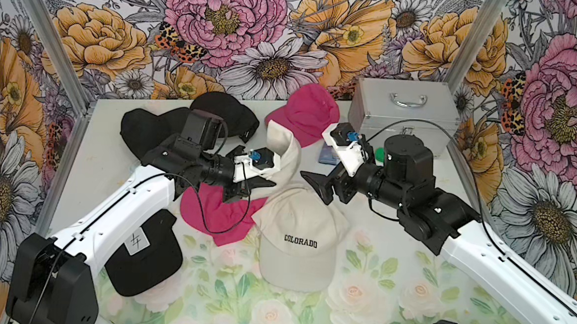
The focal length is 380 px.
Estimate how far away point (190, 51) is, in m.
1.124
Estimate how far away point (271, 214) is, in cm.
93.2
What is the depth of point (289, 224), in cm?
89.3
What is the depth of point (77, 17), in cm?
103.5
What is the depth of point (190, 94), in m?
1.264
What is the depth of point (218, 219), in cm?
94.3
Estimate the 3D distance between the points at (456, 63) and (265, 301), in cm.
89.6
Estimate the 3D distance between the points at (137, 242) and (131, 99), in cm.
56.4
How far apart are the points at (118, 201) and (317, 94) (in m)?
0.804
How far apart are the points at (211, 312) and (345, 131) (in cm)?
50.8
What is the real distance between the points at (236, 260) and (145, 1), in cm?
71.0
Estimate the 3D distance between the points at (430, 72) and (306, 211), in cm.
66.8
